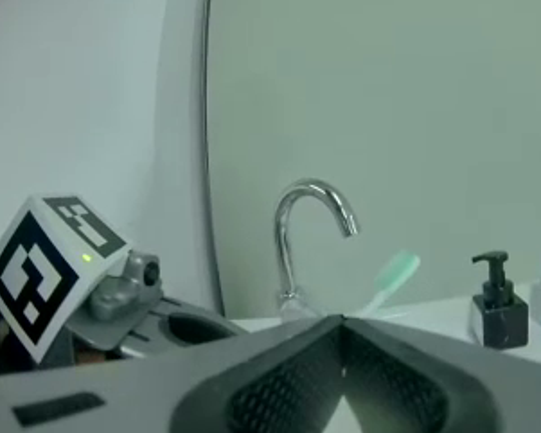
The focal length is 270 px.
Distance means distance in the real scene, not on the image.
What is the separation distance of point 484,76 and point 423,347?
0.753 meters

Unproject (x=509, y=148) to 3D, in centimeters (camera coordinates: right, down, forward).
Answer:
(57.6, -16.3, 48.1)

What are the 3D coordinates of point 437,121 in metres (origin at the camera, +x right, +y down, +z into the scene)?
(0.388, -0.227, 0.534)

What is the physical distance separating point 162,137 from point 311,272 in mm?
445

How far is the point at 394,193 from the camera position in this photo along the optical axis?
0.570 meters

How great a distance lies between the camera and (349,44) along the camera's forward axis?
0.590 metres

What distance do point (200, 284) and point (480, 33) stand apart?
0.984 m

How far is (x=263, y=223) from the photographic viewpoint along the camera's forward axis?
65.9 centimetres

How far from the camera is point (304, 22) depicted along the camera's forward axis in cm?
62.2

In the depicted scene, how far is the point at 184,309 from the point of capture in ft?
0.712

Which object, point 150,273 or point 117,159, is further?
point 117,159

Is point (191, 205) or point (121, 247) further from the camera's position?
point (191, 205)

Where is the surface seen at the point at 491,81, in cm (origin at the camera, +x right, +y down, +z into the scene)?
(54.5, -34.6, 48.5)

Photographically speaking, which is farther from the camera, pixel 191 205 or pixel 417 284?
pixel 191 205

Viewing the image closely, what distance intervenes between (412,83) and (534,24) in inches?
18.90

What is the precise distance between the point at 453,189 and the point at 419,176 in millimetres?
90

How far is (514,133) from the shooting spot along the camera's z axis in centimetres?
47.4

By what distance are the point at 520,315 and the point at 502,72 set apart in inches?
24.57

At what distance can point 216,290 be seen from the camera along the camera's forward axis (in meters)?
0.697

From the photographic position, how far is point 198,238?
0.684 m

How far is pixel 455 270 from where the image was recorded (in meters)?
0.533
